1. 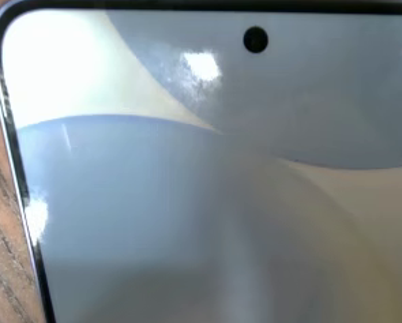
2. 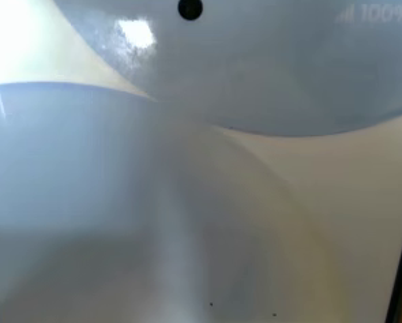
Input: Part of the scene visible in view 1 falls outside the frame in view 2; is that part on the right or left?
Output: left
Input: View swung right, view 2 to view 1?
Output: no
